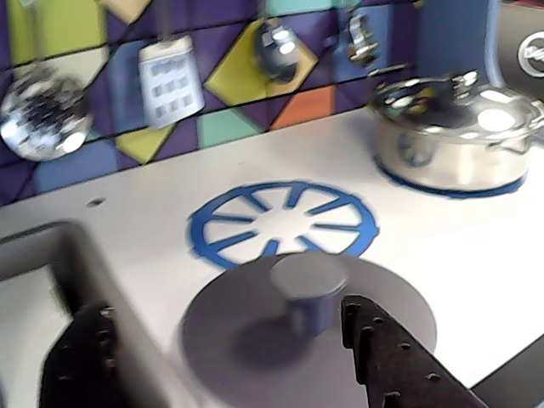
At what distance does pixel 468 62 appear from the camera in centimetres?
40.7

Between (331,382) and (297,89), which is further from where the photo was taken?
(297,89)

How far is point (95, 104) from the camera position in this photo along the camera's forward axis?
0.340 m

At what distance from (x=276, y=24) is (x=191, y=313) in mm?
222

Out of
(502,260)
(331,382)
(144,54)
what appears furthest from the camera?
(144,54)

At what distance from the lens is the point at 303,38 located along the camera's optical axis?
0.397 metres

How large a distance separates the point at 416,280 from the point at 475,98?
15.1 centimetres

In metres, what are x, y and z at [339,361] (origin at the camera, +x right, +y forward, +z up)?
(0.017, 0.195, -0.057)

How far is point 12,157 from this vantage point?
32.5 centimetres

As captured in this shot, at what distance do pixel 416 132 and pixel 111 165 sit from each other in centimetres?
19.6

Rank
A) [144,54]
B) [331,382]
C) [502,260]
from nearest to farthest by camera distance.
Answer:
[331,382] < [502,260] < [144,54]

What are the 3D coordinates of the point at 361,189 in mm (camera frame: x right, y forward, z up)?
(41, 325, 7)

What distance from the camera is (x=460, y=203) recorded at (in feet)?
1.002

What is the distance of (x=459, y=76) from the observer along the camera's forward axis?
12.97 inches

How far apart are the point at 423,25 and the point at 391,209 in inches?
8.26

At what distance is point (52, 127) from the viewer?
0.308 m

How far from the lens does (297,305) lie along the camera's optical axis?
0.636ft

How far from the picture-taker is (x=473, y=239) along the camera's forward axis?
27.2cm

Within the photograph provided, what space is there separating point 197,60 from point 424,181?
0.546ft

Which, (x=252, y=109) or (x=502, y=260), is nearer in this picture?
(x=502, y=260)

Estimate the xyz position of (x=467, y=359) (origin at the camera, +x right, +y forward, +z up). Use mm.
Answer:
(64, 198, -58)

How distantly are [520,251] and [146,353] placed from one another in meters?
0.176

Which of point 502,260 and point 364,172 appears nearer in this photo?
point 502,260
